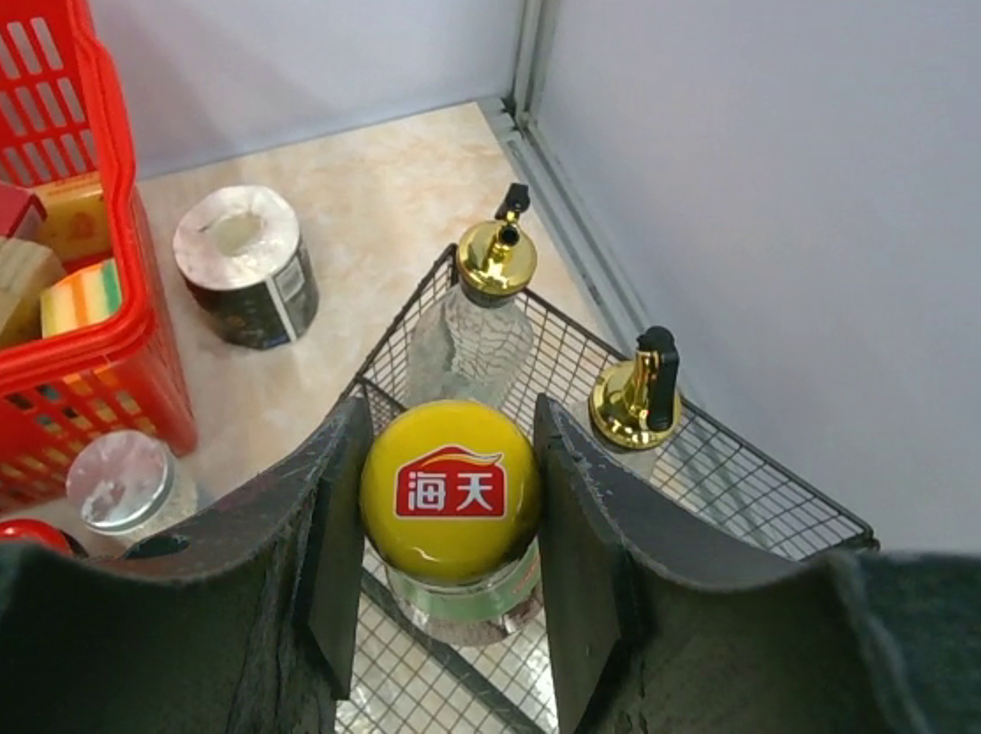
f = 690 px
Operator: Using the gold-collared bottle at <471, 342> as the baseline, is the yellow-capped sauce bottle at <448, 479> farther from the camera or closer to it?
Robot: Closer.
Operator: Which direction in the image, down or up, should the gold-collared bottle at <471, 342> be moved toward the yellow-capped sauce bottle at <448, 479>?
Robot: Down.
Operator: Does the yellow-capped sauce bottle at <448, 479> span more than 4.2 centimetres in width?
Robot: No.
